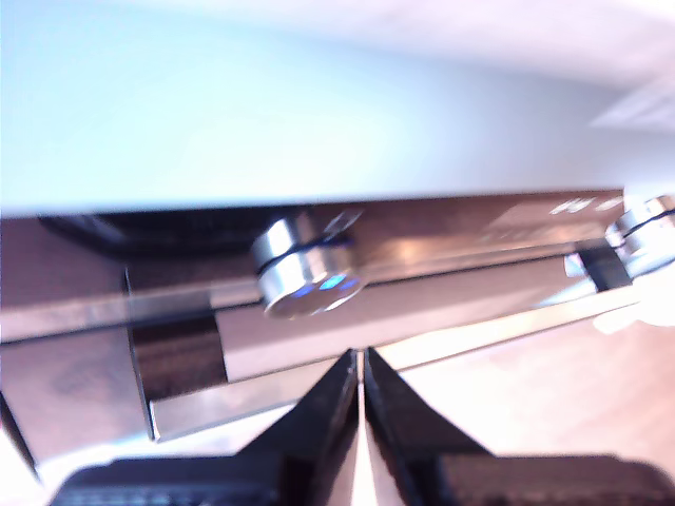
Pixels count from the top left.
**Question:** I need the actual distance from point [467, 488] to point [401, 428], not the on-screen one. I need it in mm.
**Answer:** 35 millimetres

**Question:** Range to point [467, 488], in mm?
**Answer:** 53 millimetres

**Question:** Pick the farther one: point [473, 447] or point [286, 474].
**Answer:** point [473, 447]

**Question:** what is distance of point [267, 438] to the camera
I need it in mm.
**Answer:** 87 millimetres

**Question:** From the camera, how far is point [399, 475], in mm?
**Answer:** 81 millimetres

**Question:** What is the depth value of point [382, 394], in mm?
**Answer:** 101 millimetres

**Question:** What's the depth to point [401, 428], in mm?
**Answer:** 88 millimetres

